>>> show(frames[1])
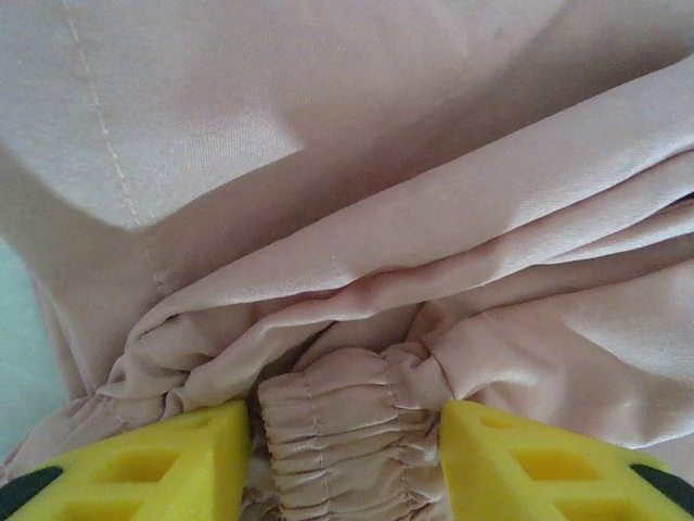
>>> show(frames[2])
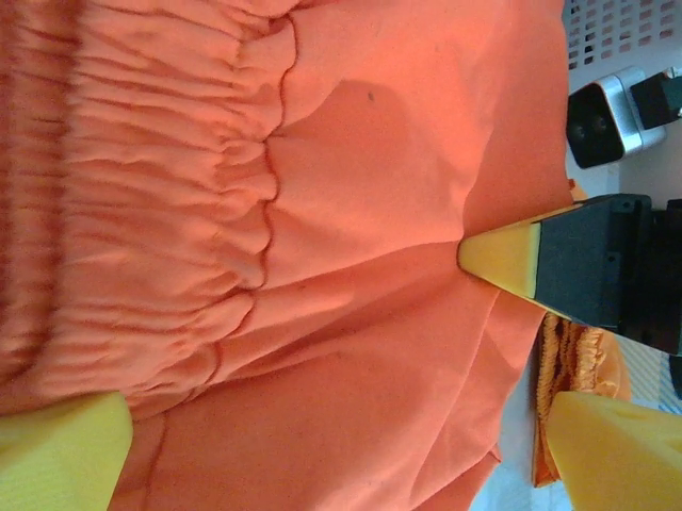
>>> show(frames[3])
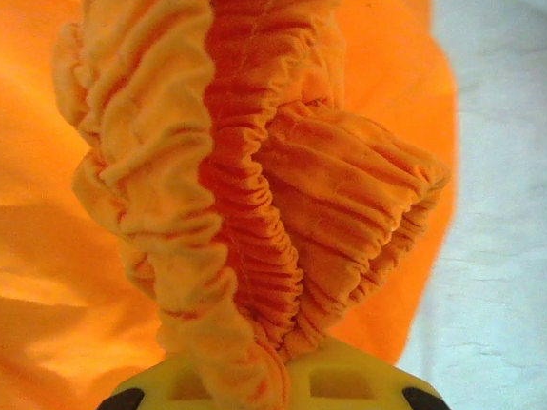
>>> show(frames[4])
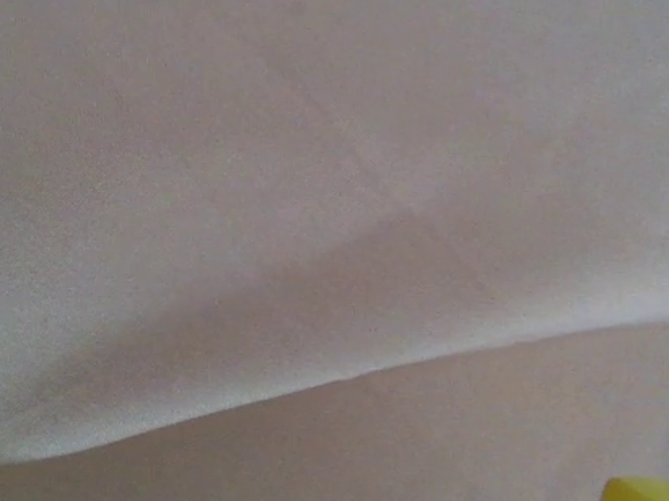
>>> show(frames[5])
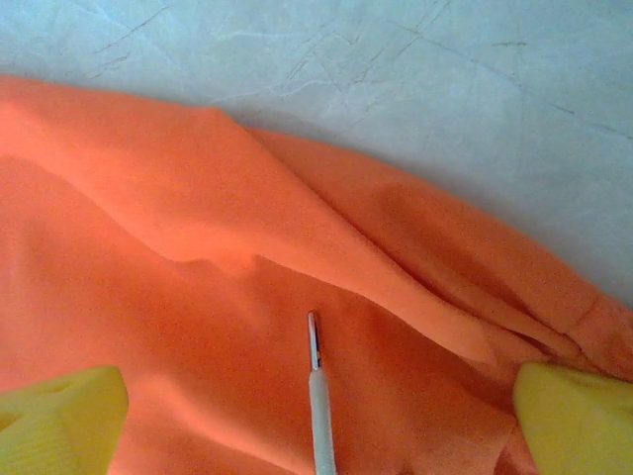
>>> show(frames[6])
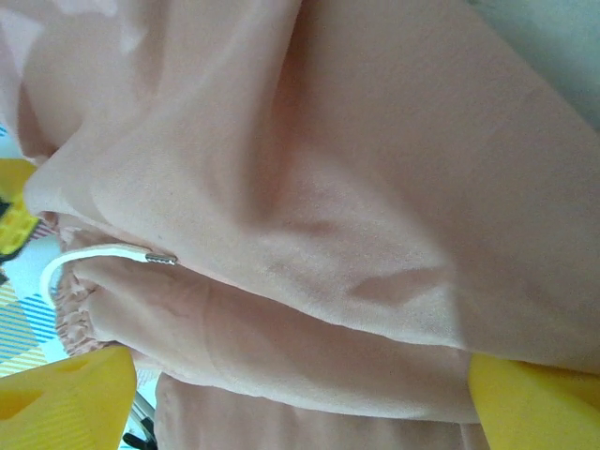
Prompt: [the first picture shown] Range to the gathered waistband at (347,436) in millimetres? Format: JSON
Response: {"result_mm": 89}

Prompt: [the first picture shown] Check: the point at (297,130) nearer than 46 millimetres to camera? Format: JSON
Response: {"result": false}

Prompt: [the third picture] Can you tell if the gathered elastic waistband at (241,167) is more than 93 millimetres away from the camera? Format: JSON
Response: {"result": false}

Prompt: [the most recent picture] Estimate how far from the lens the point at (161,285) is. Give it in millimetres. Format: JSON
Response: {"result_mm": 135}

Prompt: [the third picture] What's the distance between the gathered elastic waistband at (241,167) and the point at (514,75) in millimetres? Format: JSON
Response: {"result_mm": 314}

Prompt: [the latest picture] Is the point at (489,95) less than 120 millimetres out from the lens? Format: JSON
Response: {"result": true}

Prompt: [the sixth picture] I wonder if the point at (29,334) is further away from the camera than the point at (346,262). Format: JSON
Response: {"result": true}

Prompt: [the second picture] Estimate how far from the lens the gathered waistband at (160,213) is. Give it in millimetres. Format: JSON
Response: {"result_mm": 86}

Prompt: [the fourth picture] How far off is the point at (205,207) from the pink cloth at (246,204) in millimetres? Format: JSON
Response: {"result_mm": 8}

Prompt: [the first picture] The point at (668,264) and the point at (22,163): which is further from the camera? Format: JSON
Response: {"result": "point at (668,264)"}

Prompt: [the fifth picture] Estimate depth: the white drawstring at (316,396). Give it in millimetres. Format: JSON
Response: {"result_mm": 106}

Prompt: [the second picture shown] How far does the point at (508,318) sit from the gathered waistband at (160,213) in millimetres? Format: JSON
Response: {"result_mm": 184}

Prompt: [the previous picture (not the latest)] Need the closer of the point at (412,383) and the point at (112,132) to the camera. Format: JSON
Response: {"result": "point at (412,383)"}

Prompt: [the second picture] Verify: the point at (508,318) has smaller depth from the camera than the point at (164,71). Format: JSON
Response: {"result": false}

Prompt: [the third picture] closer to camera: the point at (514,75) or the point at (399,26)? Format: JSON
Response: {"result": "point at (399,26)"}

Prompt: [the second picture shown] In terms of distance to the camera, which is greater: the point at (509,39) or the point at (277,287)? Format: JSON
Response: {"result": "point at (509,39)"}

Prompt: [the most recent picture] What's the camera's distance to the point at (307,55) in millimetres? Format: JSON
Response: {"result_mm": 84}

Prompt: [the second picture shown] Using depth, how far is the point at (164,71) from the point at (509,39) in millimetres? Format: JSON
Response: {"result_mm": 160}

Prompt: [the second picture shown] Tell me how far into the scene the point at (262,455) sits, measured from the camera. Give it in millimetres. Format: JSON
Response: {"result_mm": 109}

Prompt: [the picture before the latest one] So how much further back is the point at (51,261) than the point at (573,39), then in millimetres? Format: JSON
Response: {"result_mm": 95}

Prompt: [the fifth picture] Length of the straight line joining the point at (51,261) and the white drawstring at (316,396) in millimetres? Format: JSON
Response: {"result_mm": 142}

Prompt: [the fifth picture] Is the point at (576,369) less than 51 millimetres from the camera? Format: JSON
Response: {"result": false}

